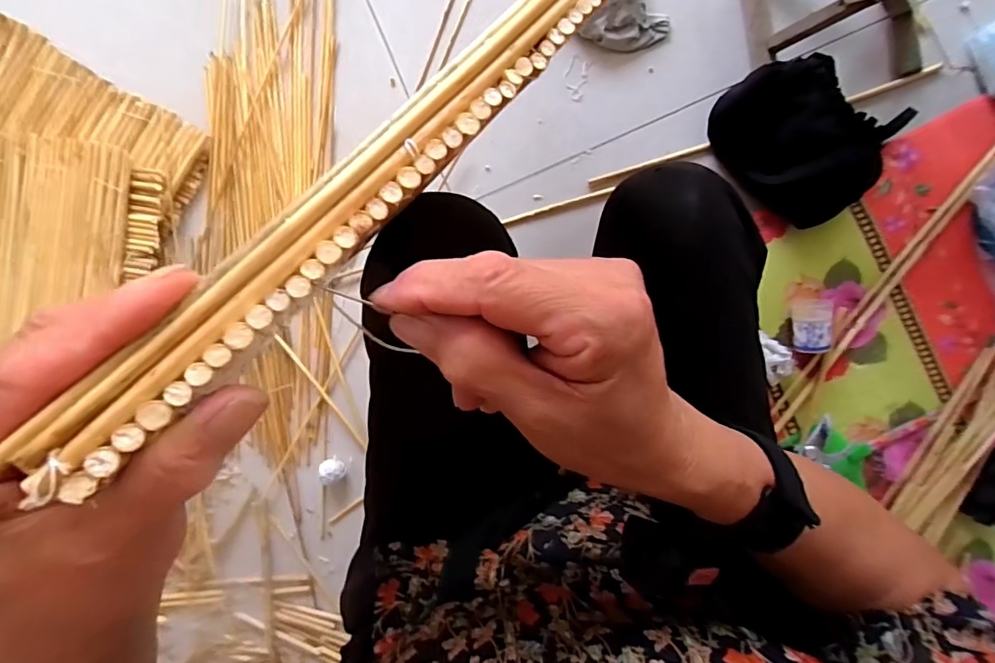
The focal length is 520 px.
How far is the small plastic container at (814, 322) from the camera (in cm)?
79.6
